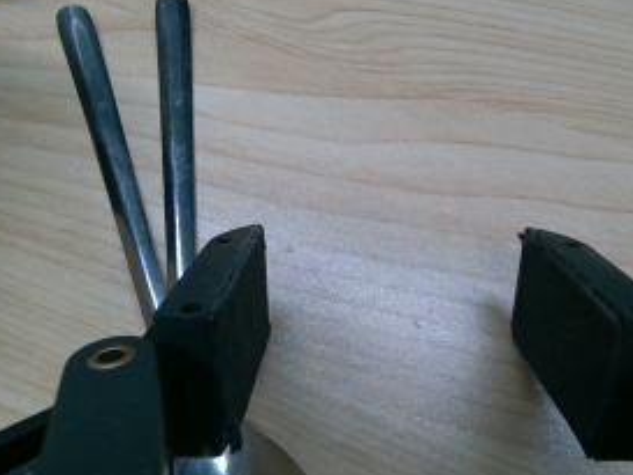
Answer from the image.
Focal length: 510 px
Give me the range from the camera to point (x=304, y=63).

That's 148 millimeters.

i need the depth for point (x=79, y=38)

158 millimeters or so.

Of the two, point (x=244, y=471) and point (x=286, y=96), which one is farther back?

Probably point (x=286, y=96).

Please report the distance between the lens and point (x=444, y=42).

Roughly 151 millimeters from the viewpoint.

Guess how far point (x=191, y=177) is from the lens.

Roughly 129 millimeters.

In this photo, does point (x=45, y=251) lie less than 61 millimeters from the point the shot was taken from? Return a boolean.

False

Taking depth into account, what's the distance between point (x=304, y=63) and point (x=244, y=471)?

Around 112 millimeters, point to point.

